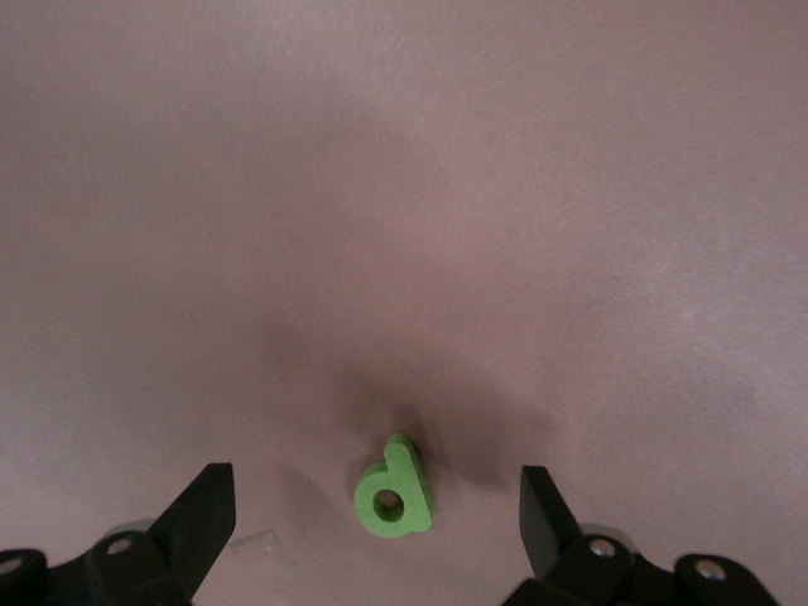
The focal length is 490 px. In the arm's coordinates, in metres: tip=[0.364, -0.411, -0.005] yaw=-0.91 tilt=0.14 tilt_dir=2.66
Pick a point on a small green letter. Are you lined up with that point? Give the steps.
Small green letter: at (399, 476)
Spot straight below the gripper: (377, 493)
Offset right in the picture ≈ 0.008 m
Offset up in the picture ≈ 0.009 m
Picture right, in the arm's axes = (cos(yaw), sin(yaw)) = (cos(-0.91), sin(-0.91)) = (0.614, -0.790)
Picture up, in the arm's axes = (-sin(yaw), cos(yaw)) = (0.790, 0.614)
Move = offset right × picture right + offset up × picture up = 0.008 × (0.614, -0.790) + 0.009 × (0.790, 0.614) = (0.012, -0.001) m
New position = tip + move = (0.364, -0.411) + (0.012, -0.001) = (0.376, -0.412) m
Distance to move = √(0.012² + (-0.001)²) = 0.012 m
Lined up (within 0.02 m)? 0.012 < 0.02, so yes
